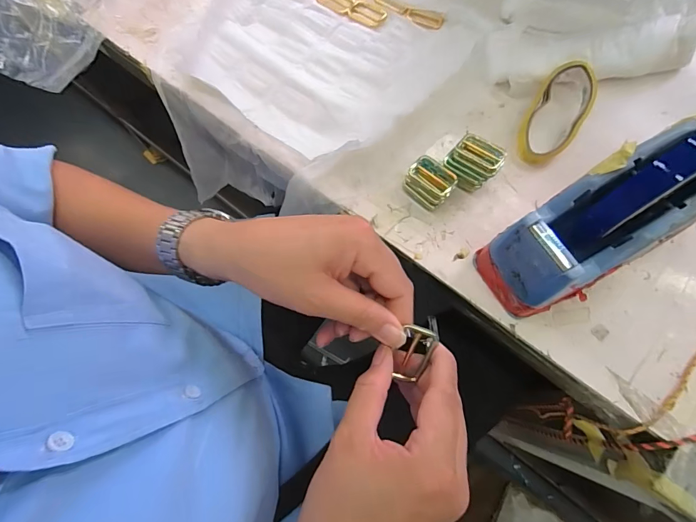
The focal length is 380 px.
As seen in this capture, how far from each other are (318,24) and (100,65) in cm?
80.6

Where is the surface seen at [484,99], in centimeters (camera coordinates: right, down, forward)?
(15.0, -17.7, 41.7)

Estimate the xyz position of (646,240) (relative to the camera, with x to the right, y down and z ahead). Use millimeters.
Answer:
(223, -16, 285)

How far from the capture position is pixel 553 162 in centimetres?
38.9

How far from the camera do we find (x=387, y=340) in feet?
0.871

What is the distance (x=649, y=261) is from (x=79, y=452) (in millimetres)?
450

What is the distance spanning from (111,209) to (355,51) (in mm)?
313

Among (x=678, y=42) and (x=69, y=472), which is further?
(x=678, y=42)

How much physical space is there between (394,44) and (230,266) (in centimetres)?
34.1

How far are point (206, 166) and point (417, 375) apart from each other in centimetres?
42.2

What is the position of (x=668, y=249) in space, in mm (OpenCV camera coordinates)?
(299, -11, 355)

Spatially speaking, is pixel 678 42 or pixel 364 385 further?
pixel 678 42

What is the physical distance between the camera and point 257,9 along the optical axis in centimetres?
46.5

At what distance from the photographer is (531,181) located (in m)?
0.387

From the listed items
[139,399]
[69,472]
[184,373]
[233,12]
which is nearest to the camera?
[69,472]

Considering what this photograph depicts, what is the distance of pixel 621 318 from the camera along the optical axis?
1.109 ft

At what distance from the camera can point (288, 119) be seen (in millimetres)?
414

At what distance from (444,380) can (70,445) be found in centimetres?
20.5

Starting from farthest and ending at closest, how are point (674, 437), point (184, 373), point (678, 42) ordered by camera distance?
point (678, 42), point (674, 437), point (184, 373)

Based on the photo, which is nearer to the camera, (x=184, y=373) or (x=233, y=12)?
(x=184, y=373)

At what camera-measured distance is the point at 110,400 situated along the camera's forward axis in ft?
0.686

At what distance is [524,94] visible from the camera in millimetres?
415

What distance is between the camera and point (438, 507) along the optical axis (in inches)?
8.01
